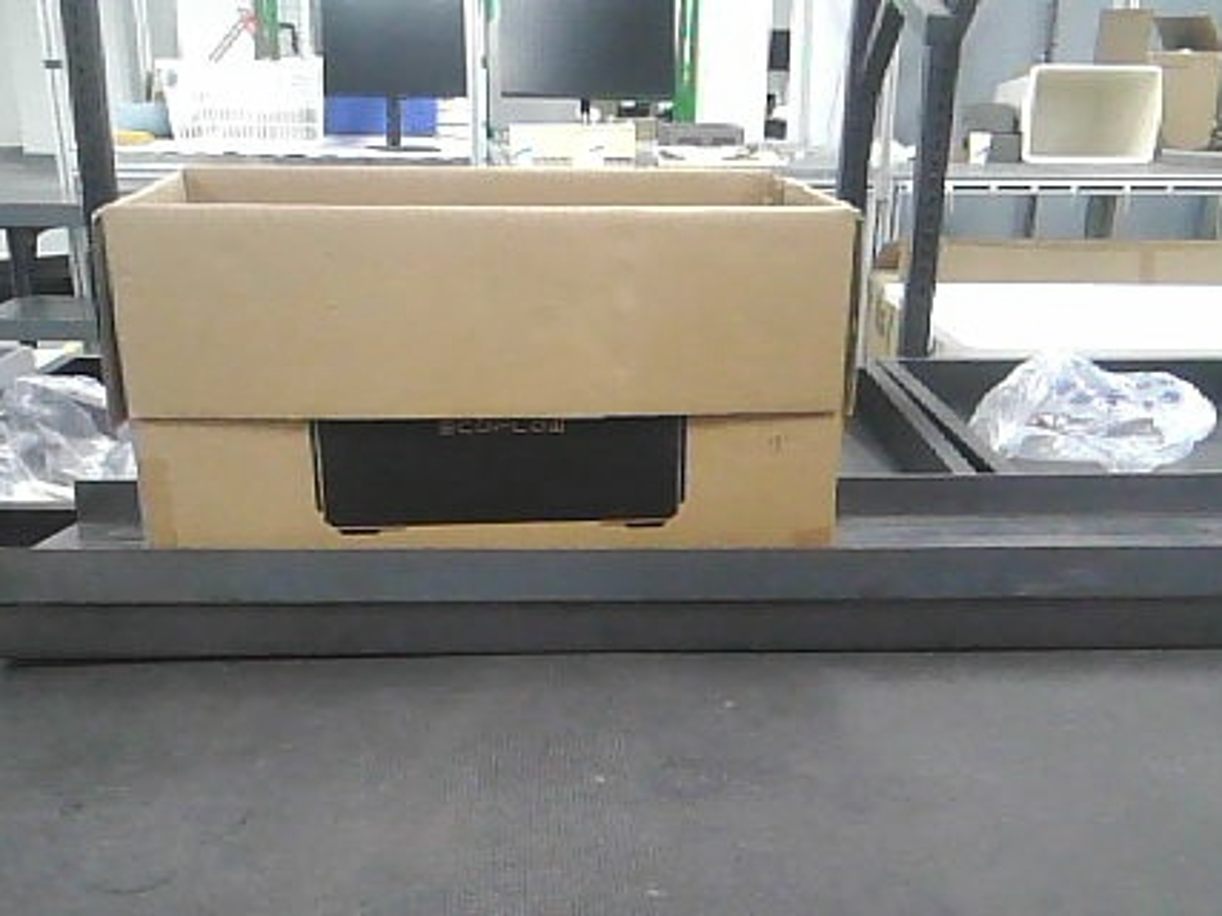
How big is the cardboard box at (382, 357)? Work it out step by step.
Physical span ~ 44.6 cm
Edge pixels: (121, 357), (848, 357)
Apparent span = 848 - 121 = 727 px
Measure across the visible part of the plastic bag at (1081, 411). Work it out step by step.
Physical span ~ 25.3 cm
Edge pixels: (986, 397), (1209, 432)
Apparent span = sqrt((1209 - 986)**2 + (432 - 397)**2) = 226 px
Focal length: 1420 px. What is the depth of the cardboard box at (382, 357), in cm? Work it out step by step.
Distance from the camera = focal length * physical span / apparent span = 1420 * 44.6 / 727 = 87.1 cm
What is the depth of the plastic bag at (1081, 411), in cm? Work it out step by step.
Distance from the camera = focal length * physical span / apparent span = 1420 * 25.3 / 226 = 159.0 cm
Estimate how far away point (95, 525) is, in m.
1.103
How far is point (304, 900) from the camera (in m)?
0.679
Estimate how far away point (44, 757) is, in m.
0.807
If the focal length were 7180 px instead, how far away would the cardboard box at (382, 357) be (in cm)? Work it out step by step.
Distance from the camera = focal length * physical span / apparent span = 7180 * 44.6 / 727 = 440.5 cm
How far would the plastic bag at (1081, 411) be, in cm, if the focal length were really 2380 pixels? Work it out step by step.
Distance from the camera = focal length * physical span / apparent span = 2380 * 25.3 / 226 = 266.4 cm
